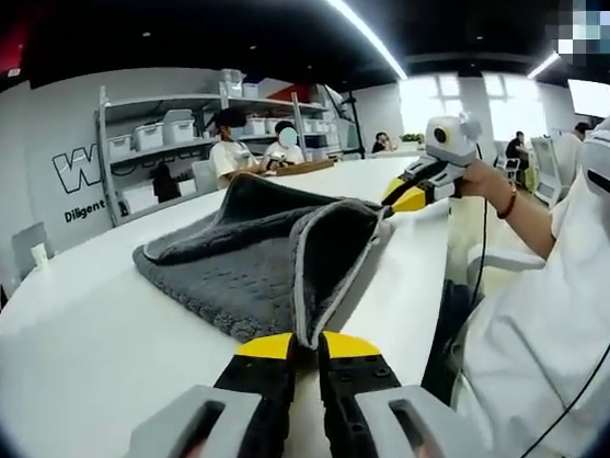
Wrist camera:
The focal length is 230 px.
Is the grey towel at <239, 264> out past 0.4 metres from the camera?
nope

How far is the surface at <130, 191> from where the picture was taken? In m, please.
roughly 1.81 metres

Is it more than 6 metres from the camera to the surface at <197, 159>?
nope

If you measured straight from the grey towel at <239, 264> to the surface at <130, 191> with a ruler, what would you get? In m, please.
roughly 2.34 metres

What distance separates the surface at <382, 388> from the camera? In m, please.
roughly 0.06 metres

